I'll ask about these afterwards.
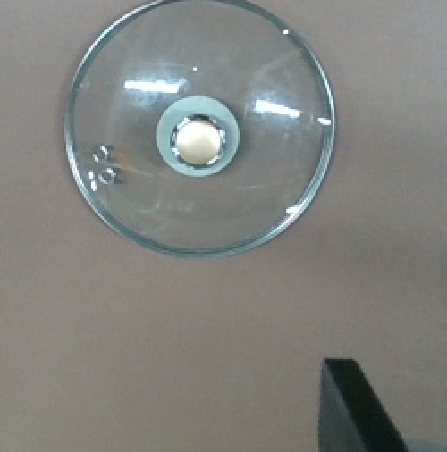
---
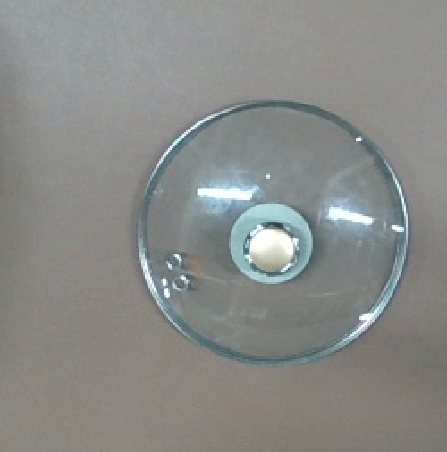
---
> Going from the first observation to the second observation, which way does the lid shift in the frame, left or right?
right
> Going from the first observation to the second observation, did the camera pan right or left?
left
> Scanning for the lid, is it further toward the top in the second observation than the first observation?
no
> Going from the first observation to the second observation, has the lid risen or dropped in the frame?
dropped
